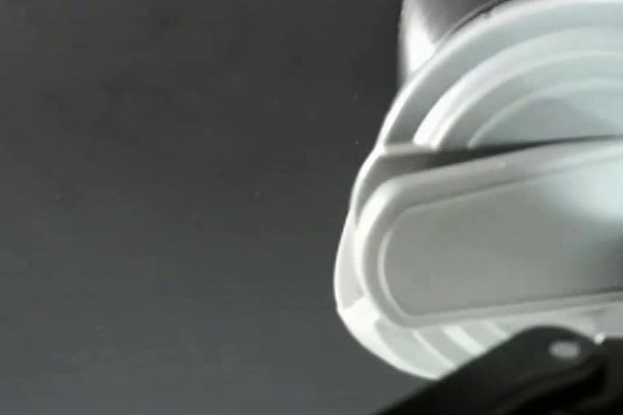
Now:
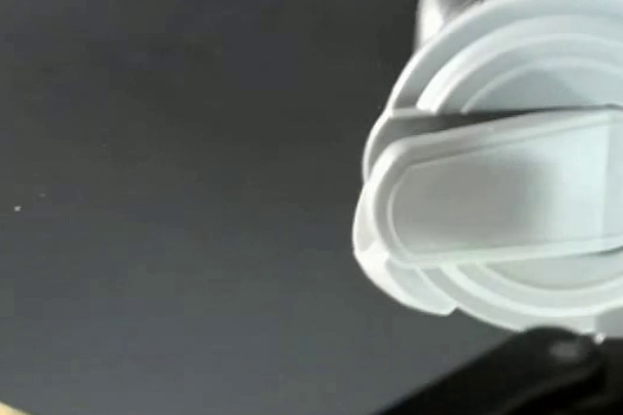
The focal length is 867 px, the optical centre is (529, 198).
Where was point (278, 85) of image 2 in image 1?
[247, 122]
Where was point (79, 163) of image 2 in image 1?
[32, 215]
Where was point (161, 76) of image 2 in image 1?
[118, 117]
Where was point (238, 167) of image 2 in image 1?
[206, 212]
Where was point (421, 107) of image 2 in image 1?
[419, 141]
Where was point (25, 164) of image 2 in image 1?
out of view
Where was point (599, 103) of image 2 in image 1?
out of view
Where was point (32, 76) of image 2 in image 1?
out of view
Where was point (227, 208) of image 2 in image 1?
[196, 257]
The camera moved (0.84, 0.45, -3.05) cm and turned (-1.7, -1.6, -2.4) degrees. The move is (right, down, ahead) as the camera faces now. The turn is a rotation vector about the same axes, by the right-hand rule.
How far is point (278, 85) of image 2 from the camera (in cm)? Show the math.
In image 1: (247, 122)
Lens distortion: small
With the camera's turn undone = (247, 122) rotated by (1.7, 1.6, 2.4) degrees = (277, 86)
Parallax in x = 277 - 278 = -1 px, too small to triangulate
Depth ≈ 43.8 cm
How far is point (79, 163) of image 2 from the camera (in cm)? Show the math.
In image 1: (32, 215)
Lens distortion: small
With the camera's turn undone = (32, 215) rotated by (1.7, 1.6, 2.4) degrees = (64, 169)
Parallax in x = 64 - 79 = -15 px
Pixels from centre = 64 - 529 = -465 px
Depth = (focal length * move right - pixels from centre * move ahead) / parallax = (867 * 0.84 - (-465) * (-3.05)) / (-15) = (728.28 - 1418.25) / (-15) = -689.97 / (-15) = 46.0 cm
